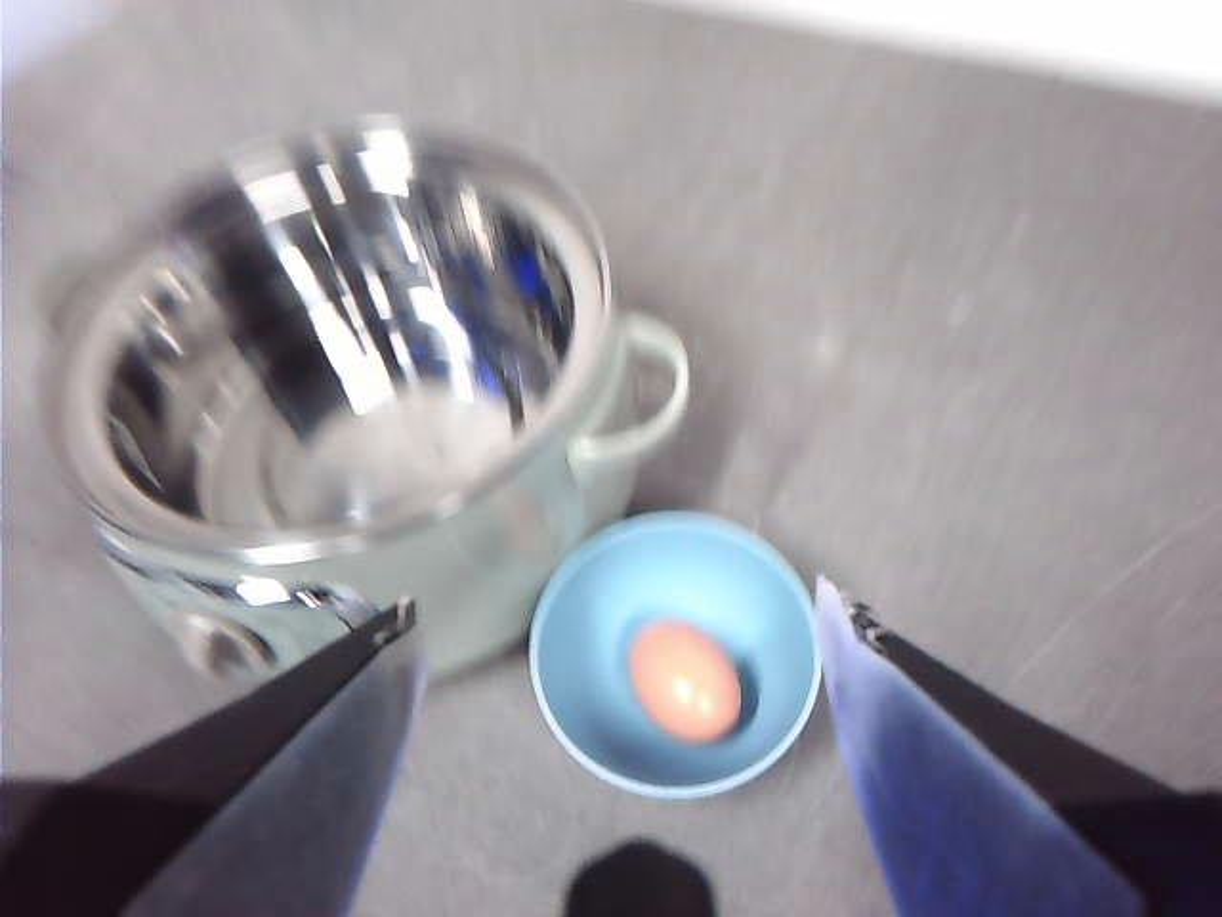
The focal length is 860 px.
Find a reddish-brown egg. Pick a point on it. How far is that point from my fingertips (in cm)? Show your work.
Where the fingertips would meet: pixel (625, 621), depth ~ 13.4 cm
Reddish-brown egg: pixel (686, 681), depth ~ 36.3 cm
Ahead = object depth - fingertip depth = 36.3 - 13.4 = 22.9 cm
Right of the fingertips ~ 2.5 cm
Down from the fingertips ~ 6.9 cm
Distance = sqrt(ahead**2 + right**2 + down**2) = sqrt(22.9**2 + 2.5**2 + 6.9**2) = 24.0 cm
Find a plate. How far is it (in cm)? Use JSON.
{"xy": [575, 660], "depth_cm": 37.9}
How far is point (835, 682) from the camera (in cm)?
12.4
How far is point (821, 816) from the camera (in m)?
0.360
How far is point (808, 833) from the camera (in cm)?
35.7
